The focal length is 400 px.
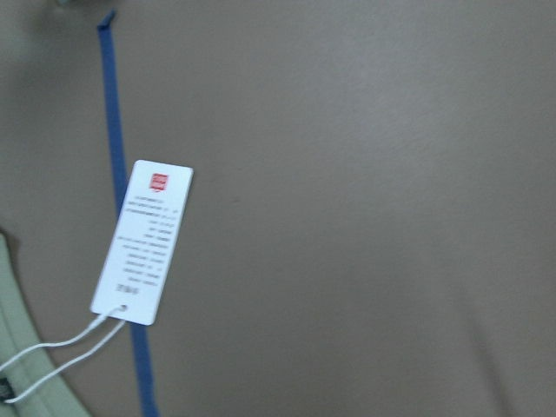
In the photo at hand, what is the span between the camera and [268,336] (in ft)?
0.742

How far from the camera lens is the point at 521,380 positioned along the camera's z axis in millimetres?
203

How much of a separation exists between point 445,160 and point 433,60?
6.9cm

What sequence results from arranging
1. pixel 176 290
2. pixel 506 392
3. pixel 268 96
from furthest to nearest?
1. pixel 268 96
2. pixel 176 290
3. pixel 506 392

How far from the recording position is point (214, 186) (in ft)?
0.840

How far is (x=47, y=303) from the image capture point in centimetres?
25.1

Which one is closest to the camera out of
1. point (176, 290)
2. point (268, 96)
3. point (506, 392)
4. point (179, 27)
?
point (506, 392)

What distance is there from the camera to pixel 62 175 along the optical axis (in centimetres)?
27.4

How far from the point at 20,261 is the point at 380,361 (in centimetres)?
23.2

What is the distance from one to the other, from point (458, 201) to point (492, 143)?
0.042 meters

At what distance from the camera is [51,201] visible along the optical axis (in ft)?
0.885

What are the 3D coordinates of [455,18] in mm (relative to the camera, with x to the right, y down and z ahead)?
(116, -124, 264)

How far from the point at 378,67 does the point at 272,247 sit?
136 millimetres

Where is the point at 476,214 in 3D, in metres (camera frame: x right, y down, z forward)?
(0.112, 0.004, 0.229)

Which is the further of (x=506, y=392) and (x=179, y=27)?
(x=179, y=27)

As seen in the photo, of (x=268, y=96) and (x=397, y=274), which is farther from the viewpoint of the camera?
(x=268, y=96)

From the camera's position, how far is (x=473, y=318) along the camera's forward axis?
21.4cm

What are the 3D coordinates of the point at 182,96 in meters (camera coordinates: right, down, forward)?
(-0.067, -0.076, 0.277)

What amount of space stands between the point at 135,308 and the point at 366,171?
0.162 m

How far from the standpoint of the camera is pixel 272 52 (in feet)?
0.908

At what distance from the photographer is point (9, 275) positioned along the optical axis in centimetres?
25.9

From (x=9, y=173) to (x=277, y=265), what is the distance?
201mm

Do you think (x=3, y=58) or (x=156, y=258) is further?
(x=3, y=58)
